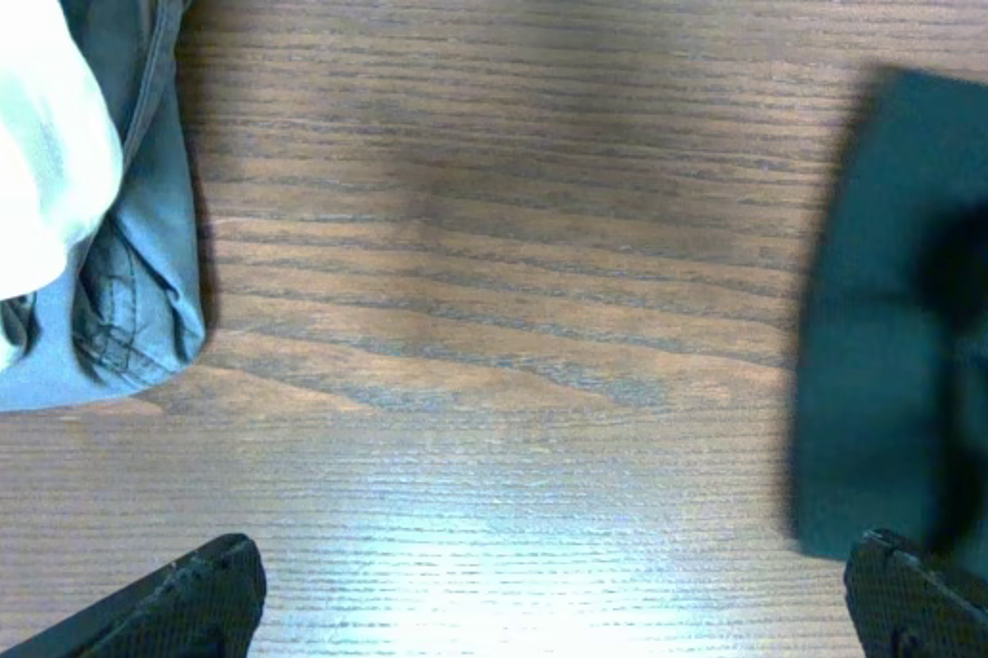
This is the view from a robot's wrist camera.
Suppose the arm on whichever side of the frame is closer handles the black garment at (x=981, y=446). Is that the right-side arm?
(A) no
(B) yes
(B)
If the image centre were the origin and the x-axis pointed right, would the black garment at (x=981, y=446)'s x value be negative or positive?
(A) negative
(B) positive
(B)
